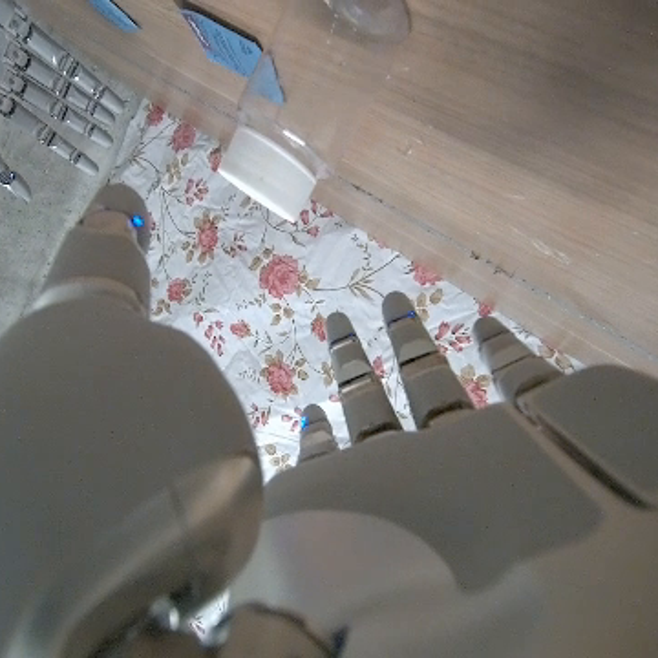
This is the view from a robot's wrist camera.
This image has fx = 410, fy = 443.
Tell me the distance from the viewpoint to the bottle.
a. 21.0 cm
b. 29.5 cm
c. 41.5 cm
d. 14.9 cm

d.

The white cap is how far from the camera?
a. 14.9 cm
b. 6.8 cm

a.

